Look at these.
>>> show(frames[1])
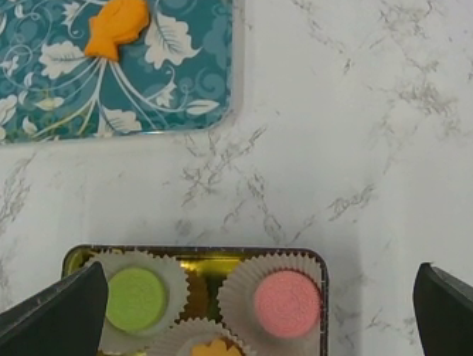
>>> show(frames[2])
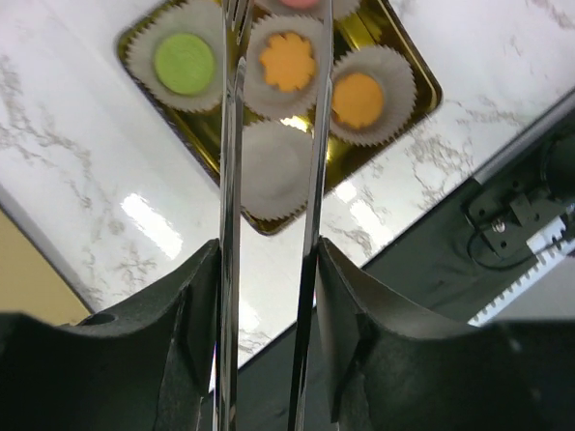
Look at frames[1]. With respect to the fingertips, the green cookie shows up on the left side of the frame.
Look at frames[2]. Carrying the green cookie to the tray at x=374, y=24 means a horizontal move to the right in the frame.
